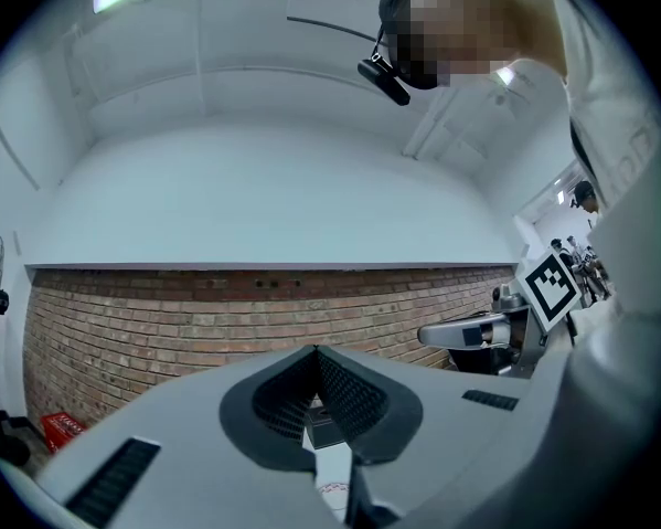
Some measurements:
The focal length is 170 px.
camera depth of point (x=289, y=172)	99.4 cm
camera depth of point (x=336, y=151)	127.0 cm
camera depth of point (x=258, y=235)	75.0 cm
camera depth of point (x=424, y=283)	113.3 cm
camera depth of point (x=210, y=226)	69.1 cm
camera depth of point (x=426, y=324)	99.1 cm
